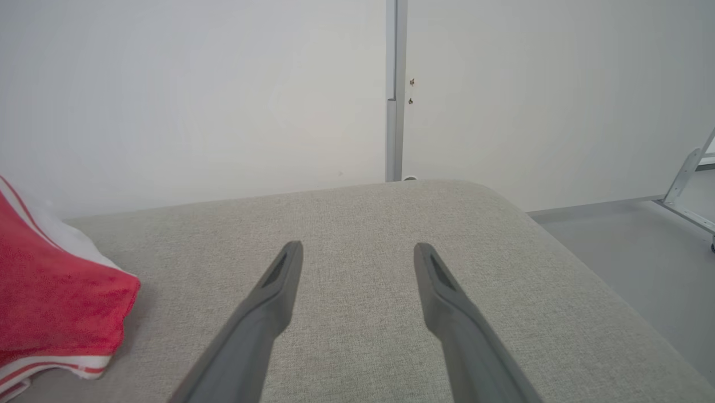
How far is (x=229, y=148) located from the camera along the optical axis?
1.816 ft

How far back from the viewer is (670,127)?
83.4 cm

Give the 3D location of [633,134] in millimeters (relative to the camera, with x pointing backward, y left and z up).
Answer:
(-819, -816, 199)

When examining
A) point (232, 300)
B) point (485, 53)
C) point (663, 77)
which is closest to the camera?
point (232, 300)

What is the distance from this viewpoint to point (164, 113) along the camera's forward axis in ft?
1.63

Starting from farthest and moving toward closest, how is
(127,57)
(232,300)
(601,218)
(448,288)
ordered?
(601,218) > (127,57) > (232,300) > (448,288)

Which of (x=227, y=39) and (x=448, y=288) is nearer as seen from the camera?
(x=448, y=288)

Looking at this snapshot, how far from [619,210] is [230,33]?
147.6cm

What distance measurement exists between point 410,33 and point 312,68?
0.709 ft

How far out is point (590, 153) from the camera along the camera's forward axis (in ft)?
2.69

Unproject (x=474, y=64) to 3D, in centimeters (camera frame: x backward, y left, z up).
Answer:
(-62.7, -25.9, 30.3)

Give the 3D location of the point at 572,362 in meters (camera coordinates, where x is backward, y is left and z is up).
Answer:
(-0.203, -0.157, -0.117)

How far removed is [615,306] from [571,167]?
0.74 m

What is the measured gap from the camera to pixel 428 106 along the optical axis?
65.2cm

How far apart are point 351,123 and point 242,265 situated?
15.09 inches

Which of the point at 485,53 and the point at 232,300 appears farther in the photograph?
the point at 485,53

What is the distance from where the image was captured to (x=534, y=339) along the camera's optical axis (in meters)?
0.22

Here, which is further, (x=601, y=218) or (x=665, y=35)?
(x=601, y=218)

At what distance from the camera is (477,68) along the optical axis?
2.075 feet

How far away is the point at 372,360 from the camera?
8.23 inches

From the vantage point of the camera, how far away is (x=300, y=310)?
0.24 metres

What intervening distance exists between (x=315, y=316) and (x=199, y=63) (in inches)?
18.53

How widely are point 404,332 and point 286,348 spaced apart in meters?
0.09
